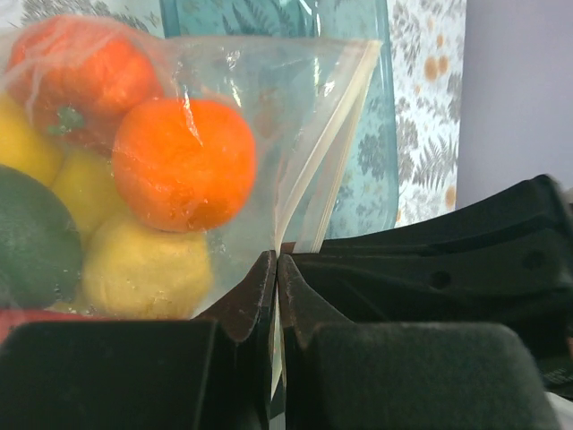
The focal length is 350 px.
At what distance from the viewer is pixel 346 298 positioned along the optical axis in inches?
6.71

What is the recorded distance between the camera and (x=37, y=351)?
0.03 metres

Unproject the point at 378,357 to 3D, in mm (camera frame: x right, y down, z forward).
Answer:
(9, 13, 31)

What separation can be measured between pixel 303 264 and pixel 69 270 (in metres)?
0.14

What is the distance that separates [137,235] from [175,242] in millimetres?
21

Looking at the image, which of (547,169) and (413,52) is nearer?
(413,52)

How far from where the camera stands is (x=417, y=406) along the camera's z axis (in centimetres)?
2.9

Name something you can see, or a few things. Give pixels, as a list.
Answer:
- whitish zipper strip (328, 136)
- dark green fruit (31, 237)
- red tomato (72, 67)

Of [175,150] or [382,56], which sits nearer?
[175,150]

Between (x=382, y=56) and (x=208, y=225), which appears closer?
(x=208, y=225)

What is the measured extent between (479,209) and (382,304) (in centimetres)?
6.0

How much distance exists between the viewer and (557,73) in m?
0.57

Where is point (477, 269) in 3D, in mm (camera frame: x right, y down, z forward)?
(77, 20, 135)

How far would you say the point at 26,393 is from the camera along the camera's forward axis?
0.03m

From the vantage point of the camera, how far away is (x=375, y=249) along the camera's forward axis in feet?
0.54

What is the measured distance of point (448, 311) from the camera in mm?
148

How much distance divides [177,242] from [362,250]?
100 millimetres

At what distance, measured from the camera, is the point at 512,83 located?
62.3 cm
